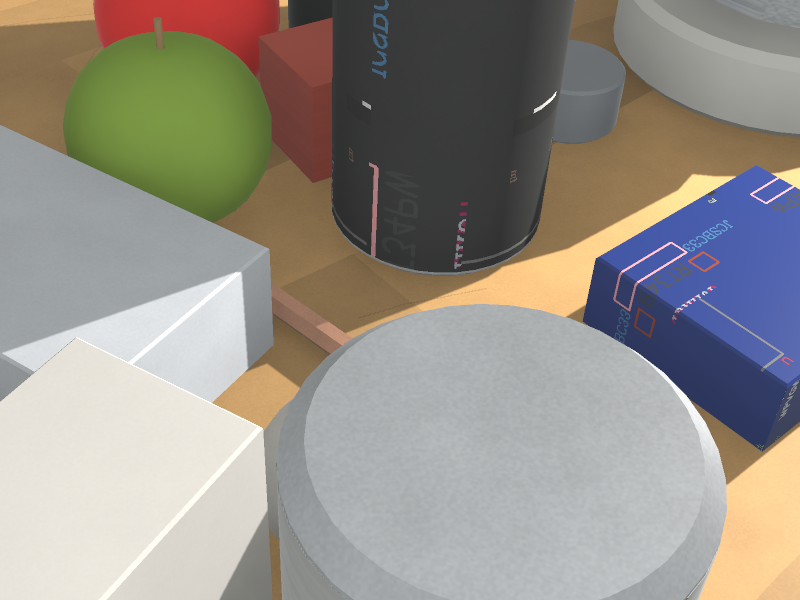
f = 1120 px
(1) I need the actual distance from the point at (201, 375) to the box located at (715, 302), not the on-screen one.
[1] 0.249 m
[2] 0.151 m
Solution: 2
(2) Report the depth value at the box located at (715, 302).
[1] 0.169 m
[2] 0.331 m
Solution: 2
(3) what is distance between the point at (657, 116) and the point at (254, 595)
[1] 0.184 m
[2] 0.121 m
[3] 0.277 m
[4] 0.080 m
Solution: 3
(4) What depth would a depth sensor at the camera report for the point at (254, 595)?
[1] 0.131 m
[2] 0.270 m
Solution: 2
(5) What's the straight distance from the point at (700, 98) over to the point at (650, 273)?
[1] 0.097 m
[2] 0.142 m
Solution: 2
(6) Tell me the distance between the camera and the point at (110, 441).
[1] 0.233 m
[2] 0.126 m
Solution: 1
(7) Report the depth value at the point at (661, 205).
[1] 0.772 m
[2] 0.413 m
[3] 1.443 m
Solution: 2
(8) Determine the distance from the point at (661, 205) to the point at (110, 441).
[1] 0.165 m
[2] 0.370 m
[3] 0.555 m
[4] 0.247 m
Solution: 4
